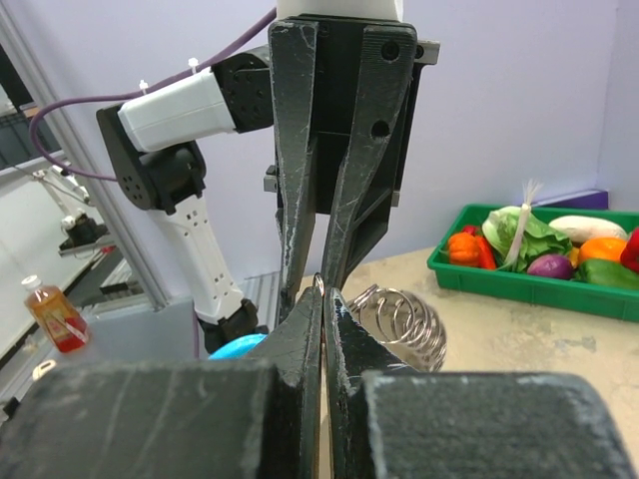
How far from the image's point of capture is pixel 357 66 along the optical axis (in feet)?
0.56

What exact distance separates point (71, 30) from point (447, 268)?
2.551ft

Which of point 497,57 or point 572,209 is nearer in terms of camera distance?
point 497,57

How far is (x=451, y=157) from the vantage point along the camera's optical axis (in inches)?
32.65

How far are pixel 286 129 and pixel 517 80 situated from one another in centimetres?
75.3

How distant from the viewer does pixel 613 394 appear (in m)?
0.50

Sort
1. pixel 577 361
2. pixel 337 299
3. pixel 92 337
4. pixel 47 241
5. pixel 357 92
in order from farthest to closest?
pixel 47 241 → pixel 92 337 → pixel 577 361 → pixel 357 92 → pixel 337 299

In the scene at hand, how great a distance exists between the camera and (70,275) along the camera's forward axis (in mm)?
2670

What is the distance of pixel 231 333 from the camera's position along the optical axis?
1.946 feet

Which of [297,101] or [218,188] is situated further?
[218,188]

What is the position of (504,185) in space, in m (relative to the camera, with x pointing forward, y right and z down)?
(0.865, 0.392, -0.134)

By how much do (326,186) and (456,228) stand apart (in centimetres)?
68.2

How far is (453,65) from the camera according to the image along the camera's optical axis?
0.74 metres

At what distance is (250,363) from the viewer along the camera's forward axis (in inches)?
1.38

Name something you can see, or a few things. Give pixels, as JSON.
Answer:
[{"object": "steel rings", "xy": [404, 323]}]

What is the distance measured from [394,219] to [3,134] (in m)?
2.23

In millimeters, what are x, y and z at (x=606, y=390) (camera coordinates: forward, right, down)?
(504, 363, 189)

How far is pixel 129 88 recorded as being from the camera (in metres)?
0.72
